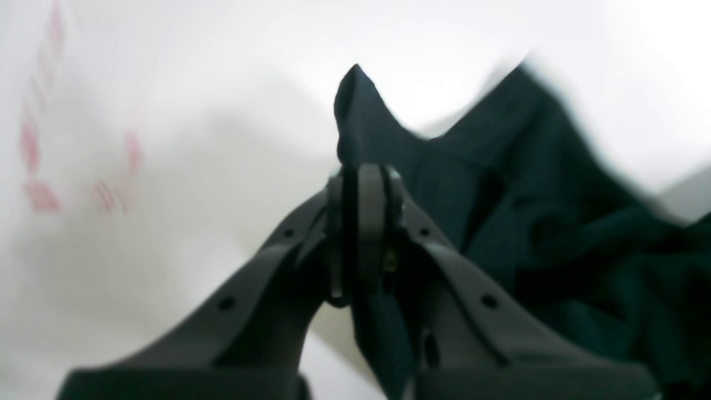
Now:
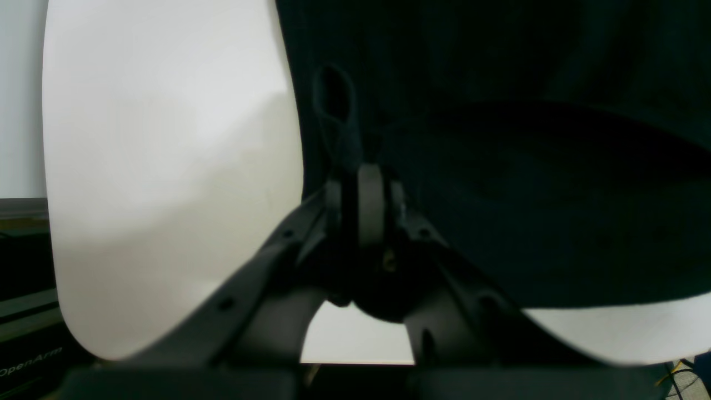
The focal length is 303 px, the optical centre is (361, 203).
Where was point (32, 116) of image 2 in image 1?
out of view
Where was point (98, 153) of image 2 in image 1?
out of view
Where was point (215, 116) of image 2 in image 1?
out of view
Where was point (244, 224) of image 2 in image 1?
out of view
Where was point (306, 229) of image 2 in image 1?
on the gripper
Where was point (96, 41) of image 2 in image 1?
out of view
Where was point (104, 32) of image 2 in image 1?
out of view
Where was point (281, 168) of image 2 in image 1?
out of view
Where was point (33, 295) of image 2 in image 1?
out of view
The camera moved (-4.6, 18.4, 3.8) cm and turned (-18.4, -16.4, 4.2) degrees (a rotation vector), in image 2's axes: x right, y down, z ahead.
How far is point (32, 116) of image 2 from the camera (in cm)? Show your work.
Same point in image 1: out of view, so can't triangulate
Depth ≈ 35.2 cm
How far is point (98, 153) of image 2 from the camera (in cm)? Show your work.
Same point in image 1: out of view, so can't triangulate
Depth ≈ 24.6 cm
